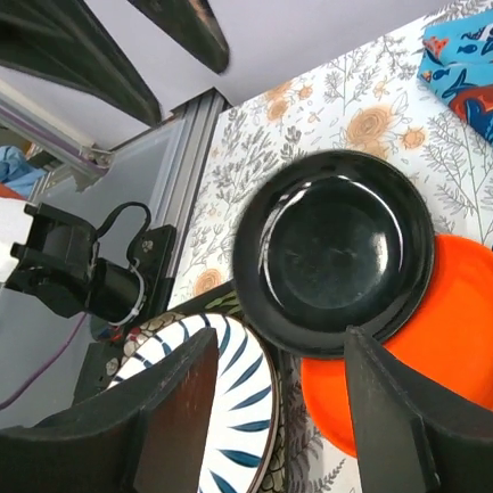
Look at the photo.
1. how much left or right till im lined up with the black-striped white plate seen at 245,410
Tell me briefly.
About 2.9cm to the left, I think.
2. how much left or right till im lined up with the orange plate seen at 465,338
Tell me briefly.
About 10.9cm to the right, I think.
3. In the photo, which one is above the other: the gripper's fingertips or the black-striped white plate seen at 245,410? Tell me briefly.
The gripper's fingertips appear above the black-striped white plate seen at 245,410 in the photo.
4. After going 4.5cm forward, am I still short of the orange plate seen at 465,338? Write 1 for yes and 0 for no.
1
